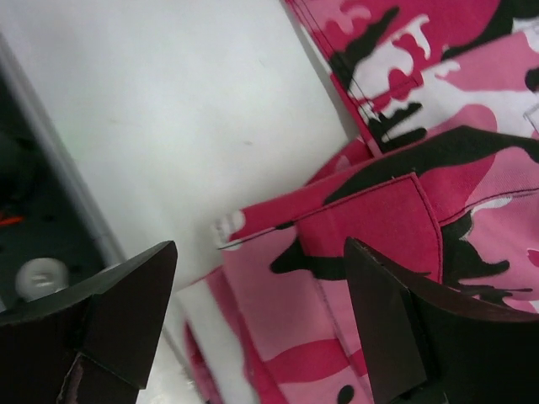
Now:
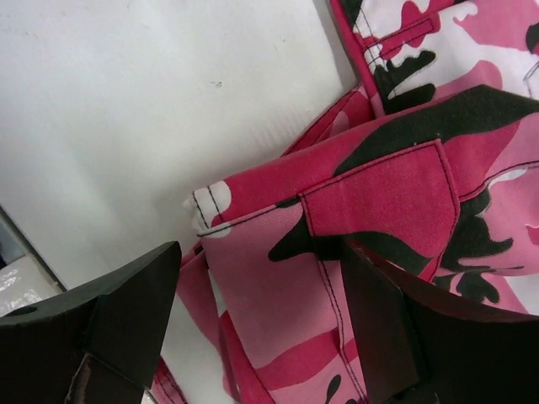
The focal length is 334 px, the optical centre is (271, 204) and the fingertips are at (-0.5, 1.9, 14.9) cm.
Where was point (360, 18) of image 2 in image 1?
[353, 86]
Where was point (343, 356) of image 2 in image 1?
[353, 368]
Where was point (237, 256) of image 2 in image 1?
[246, 266]
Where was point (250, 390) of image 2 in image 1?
[260, 380]
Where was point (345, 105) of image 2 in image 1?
[346, 150]
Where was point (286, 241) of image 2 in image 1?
[284, 257]
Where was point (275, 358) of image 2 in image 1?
[281, 354]
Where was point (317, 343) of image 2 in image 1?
[323, 348]
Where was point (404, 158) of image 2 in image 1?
[384, 190]
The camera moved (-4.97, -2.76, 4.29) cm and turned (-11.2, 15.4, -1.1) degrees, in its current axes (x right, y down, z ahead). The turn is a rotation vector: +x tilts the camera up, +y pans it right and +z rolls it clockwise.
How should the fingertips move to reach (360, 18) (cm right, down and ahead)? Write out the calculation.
In image 1: (353, 86)
Lens distortion: small
With the camera's turn undone = (353, 86) rotated by (11.2, -15.4, 1.1) degrees = (268, 12)
Parallax in x = 268 - 360 = -92 px
Pixels from centre = 268 - 271 = -3 px
Depth = (focal length × move right - pixels from centre × move ahead) / parallax = (334 × (-4.97) - (-3) × 4.29) / (-92) = (-1659.98 - (-12.87)) / (-92) = -1647.11 / (-92) = 17.9 cm
Right of the camera ≈ 4.9 cm
Down from the camera ≈ -10.1 cm
From the fingertips = (right, down, depth) - fingertips = (4.9, -10.1, 17.9) - (-0.5, 1.9, 14.9) = (5.4, -12.0, 3.0) cm
Between the fingers? no
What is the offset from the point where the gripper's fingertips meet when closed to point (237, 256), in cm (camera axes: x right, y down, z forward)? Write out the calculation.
In image 1: (246, 266)
Lens distortion: small
With the camera's turn undone = (246, 266) rotated by (11.2, -15.4, 1.1) degrees = (152, 200)
Parallax in x = 152 - 237 = -85 px
Pixels from centre = 152 - 271 = -119 px
Depth = (focal length × move right - pixels from centre × move ahead) / parallax = (334 × (-4.97) - (-119) × 4.29) / (-85) = (-1659.98 - (-510.51)) / (-85) = -1149.47 / (-85) = 13.5 cm
Right of the camera = (x - centre x) × depth / focal length = (237 - 271) × 13.5 / 334 = -1.4 cm
Down from the camera = (y - centre y) × depth / focal length = (256 - 204) × 13.5 / 334 = 2.1 cm
From the fingertips = (right, down, depth) - fingertips = (-1.4, 2.1, 13.5) - (-0.5, 1.9, 14.9) = (-0.9, 0.2, -1.4) cm
Between the fingers? yes
